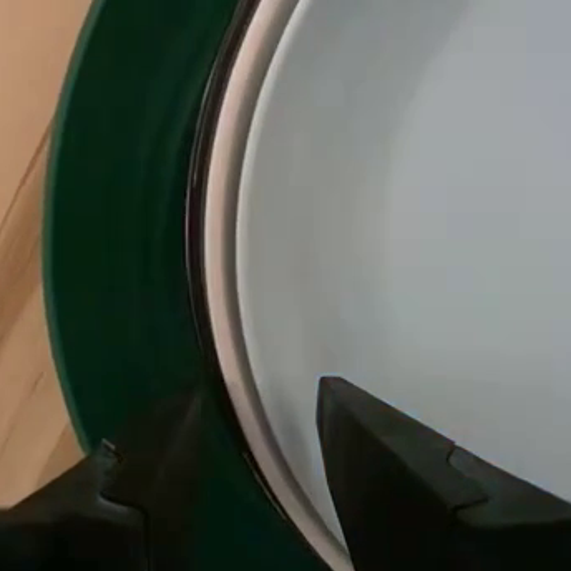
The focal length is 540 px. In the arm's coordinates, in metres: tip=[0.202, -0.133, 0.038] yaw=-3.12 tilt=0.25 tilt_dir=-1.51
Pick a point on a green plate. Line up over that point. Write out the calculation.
Green plate: pixel (126, 249)
Going straight down, the gripper lands at: (257, 384)
Gap right in the picture: about -0.030 m
Gap up in the picture: about 0.030 m
Picture right, in the arm's axes = (cos(yaw), sin(yaw)) = (cos(-3.12), sin(-3.12)) = (-1.000, -0.022)
Picture up, in the arm's axes = (-sin(yaw), cos(yaw)) = (0.022, -1.000)
Move = gap right * picture right + gap up * picture up = -0.030 * (-1.000, -0.022) + 0.030 * (0.022, -1.000) = (0.031, -0.029) m
New position = tip + move = (0.202, -0.133) + (0.031, -0.029) = (0.233, -0.162) m
Length of the move = sqrt(0.031^2 + (-0.029)^2) = 0.042 m
Lined up to begin with (within 0.02 m)? 0.042 >= 0.02, so no
